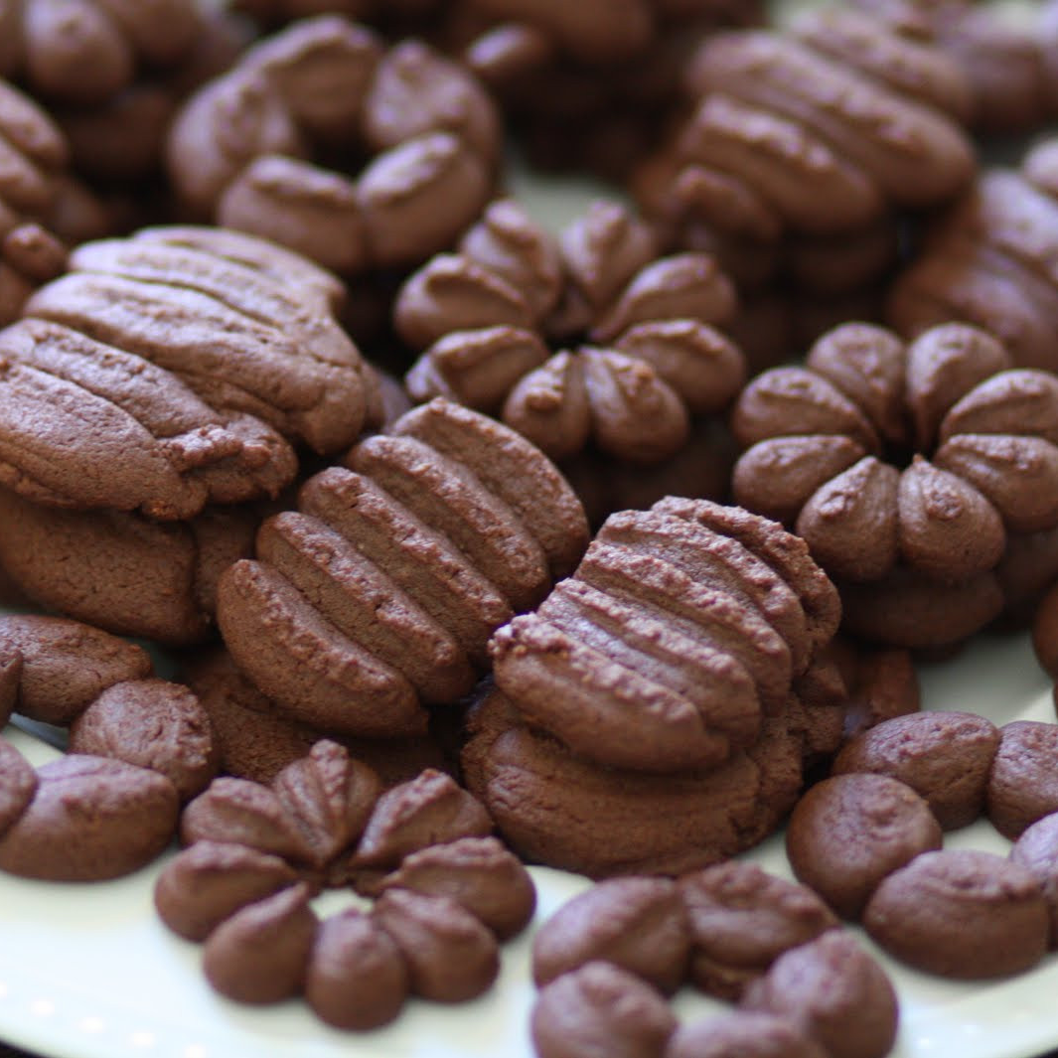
[request] Quick check: width of the ring-shaped cookie located at [354, 851] in centimetres? Roughly is fine. Reply in plain English.
[reply] Around 4 centimetres, I'd say.
[request] Find the distance between the chocolate spritz cookie located at [165, 377] and the camera. I need it in centimetres. Roughly is fine. Reply in plain English.
[reply] It's about 26 centimetres away.
